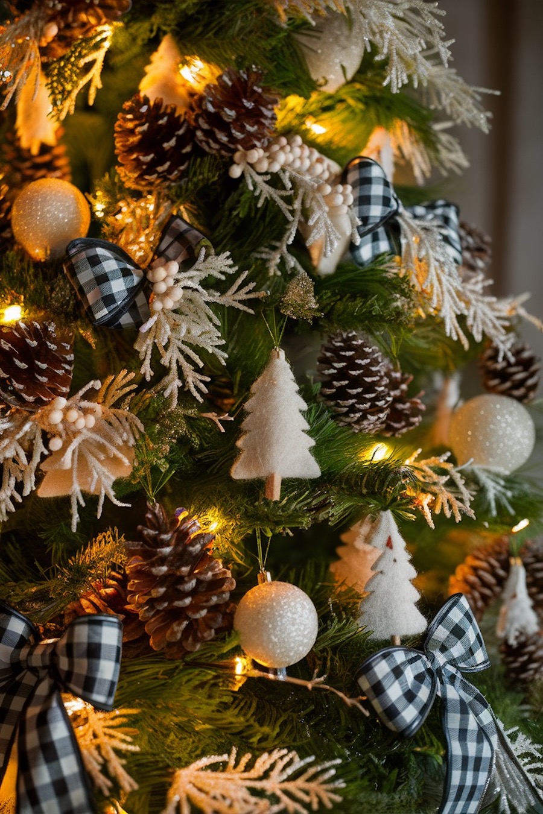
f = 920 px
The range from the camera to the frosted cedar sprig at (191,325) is 63cm.
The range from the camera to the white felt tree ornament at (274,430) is 63cm.
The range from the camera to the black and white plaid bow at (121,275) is 63cm.
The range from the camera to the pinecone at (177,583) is 62cm.
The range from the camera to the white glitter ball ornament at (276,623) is 61cm.
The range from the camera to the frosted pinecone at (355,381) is 69cm.
